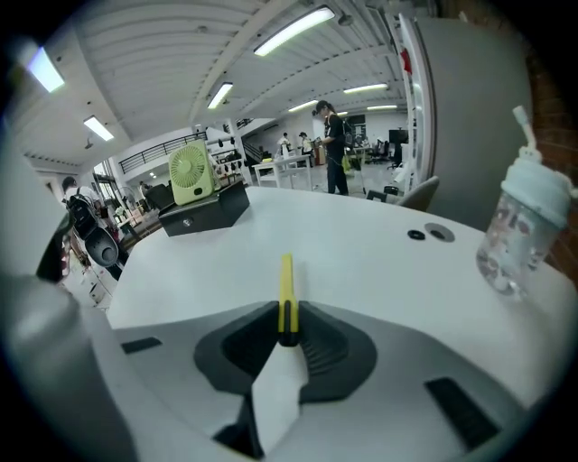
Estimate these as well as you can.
straight-line distance the point at 390,209 to the point at 350,228 (m): 0.123
distance from the point at 270,208 to the point at 204,294 (m): 0.263
true distance the point at 196,308 to the point at 293,273 (m): 0.130
camera range gap the point at 350,228 over the point at 204,294 (m): 0.071
the point at 396,236 depth value (m): 0.182
